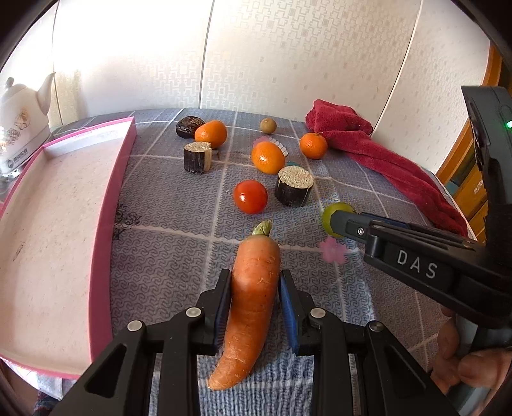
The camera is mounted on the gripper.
width of the red tomato ... 28 millimetres
true distance the small kiwi near (267,126) to the red tomato near (249,194) ... 167 millimetres
